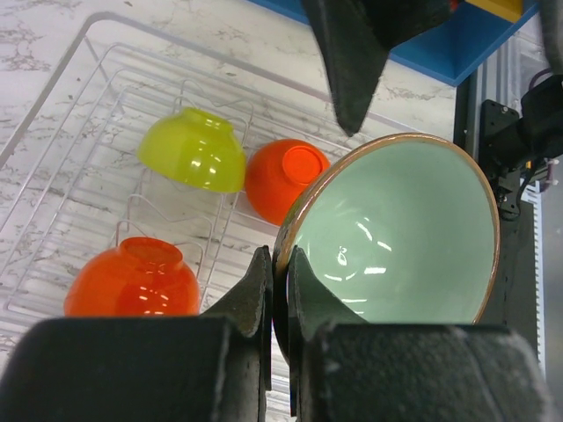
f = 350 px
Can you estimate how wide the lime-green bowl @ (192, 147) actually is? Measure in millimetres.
95 mm
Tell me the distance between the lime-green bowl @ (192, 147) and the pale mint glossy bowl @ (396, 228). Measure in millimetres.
206 mm
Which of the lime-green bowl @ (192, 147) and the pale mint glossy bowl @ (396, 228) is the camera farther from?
the lime-green bowl
